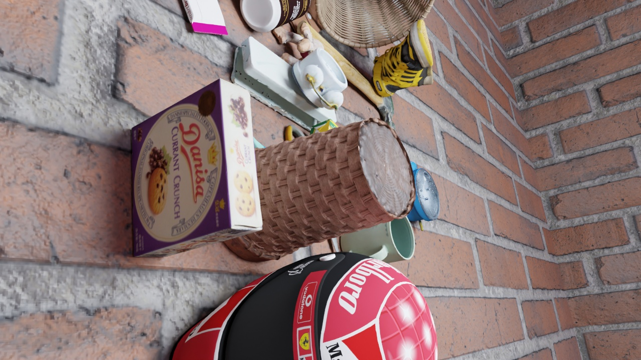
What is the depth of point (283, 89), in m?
0.689
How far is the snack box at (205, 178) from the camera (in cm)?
45.8
